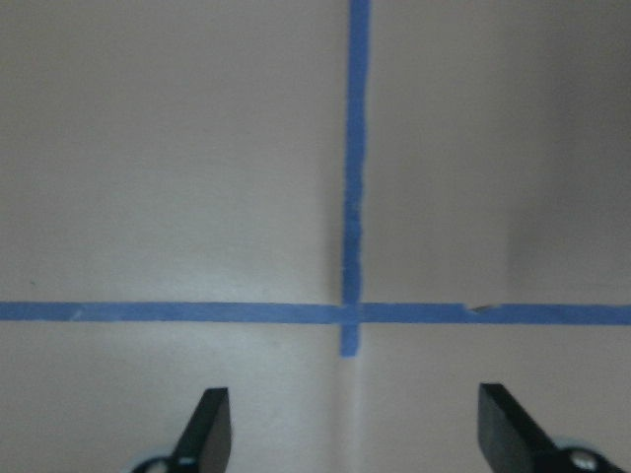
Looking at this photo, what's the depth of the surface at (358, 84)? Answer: 0.210 meters.
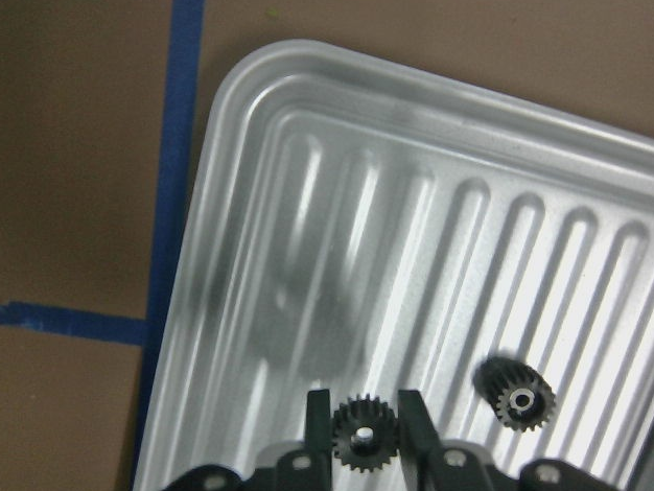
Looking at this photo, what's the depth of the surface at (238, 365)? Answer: 0.178 meters.
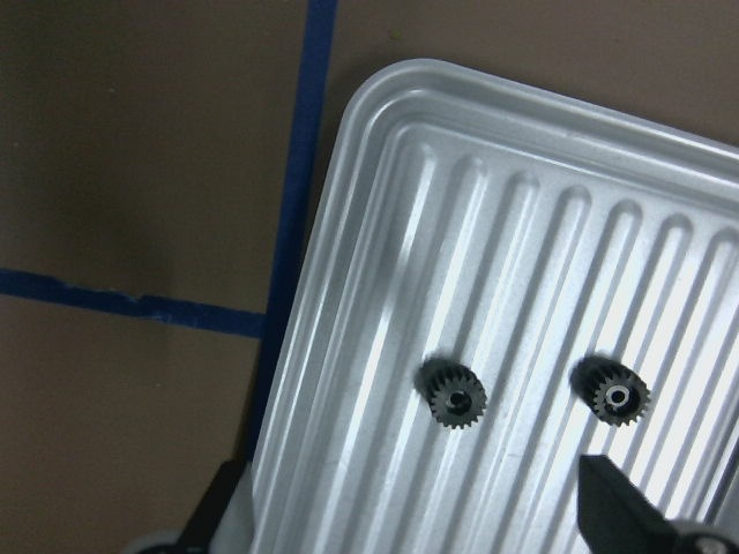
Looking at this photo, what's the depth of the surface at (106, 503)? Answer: 0.221 meters.
